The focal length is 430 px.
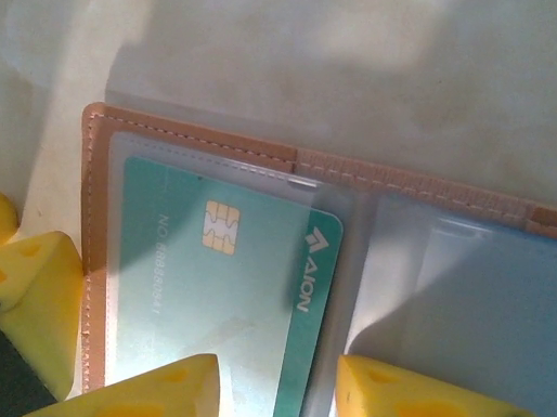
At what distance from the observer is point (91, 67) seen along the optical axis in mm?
109

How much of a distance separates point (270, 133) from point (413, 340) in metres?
0.053

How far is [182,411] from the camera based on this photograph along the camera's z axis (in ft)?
0.216

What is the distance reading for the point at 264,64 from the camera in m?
0.090

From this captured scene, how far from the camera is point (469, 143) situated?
7.7cm

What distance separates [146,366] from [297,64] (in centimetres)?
8.8

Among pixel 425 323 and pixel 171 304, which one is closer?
pixel 425 323

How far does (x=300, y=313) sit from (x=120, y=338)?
2.26 inches

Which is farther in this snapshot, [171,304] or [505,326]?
[171,304]

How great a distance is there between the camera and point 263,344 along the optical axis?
0.099m

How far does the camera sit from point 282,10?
8.6 cm

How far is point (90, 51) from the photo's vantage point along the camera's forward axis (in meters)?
0.108

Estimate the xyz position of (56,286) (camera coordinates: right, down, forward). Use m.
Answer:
(-0.055, 0.019, 0.104)

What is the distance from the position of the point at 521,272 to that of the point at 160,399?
0.067 meters

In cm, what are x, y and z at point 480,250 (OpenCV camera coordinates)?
(3.8, 0.8, 8.0)

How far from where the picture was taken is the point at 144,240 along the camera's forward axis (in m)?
0.107
